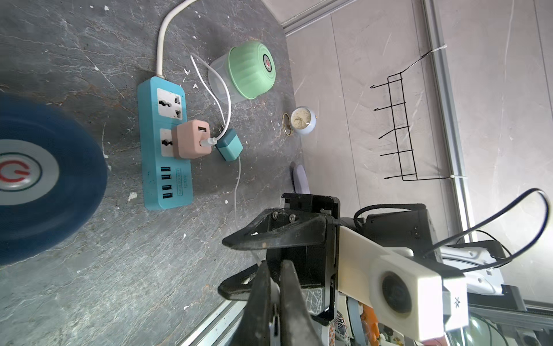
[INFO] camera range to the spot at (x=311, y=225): 0.153 meters
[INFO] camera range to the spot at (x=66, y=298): 0.176 meters
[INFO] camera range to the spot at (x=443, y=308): 0.098 meters
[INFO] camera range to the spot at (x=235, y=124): 0.423 meters
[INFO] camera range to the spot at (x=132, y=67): 0.251 meters
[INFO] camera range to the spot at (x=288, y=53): 0.833 meters
